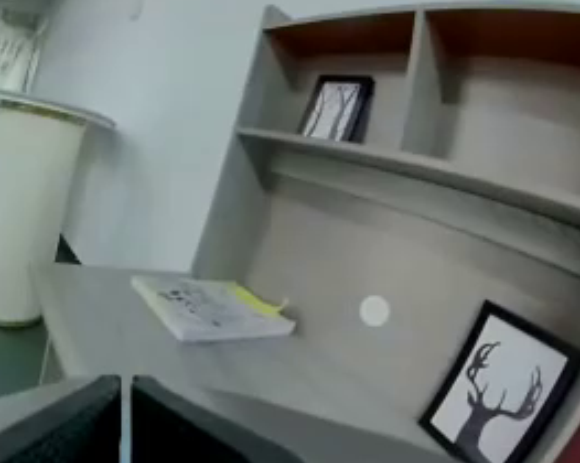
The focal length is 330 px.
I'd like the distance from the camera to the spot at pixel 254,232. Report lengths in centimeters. approximately 74.1 cm
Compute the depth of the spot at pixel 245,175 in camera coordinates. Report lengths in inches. approximately 27.0 in
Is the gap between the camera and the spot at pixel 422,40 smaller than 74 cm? yes
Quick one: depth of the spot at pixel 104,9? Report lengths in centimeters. approximately 157.4 cm
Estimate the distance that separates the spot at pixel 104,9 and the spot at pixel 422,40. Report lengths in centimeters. approximately 199.6 cm
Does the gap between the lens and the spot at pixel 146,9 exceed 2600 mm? no
